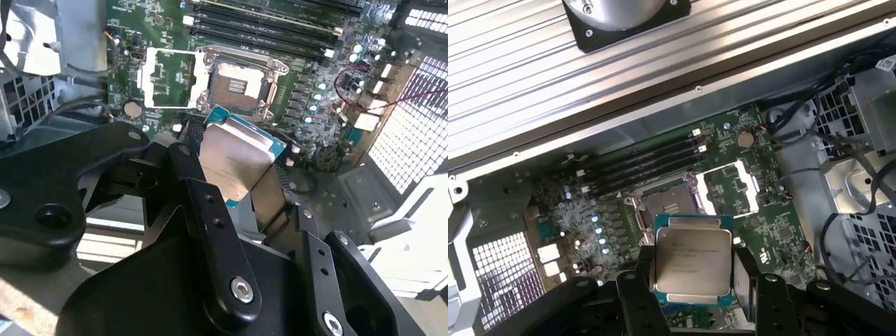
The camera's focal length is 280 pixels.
range to the cpu located at (234, 158)	146 millimeters.
pixel (297, 79) depth from viewpoint	306 millimeters.
farthest of pixel (49, 116) and pixel (142, 11)	Pixel (49, 116).
which farther pixel (212, 173) vs pixel (344, 290)	Pixel (212, 173).
est. distance pixel (301, 79) to the cpu located at (234, 158)	196 millimeters.
pixel (282, 269) z distance from camera	86 millimeters.
camera range to pixel (301, 79)	301 millimeters.
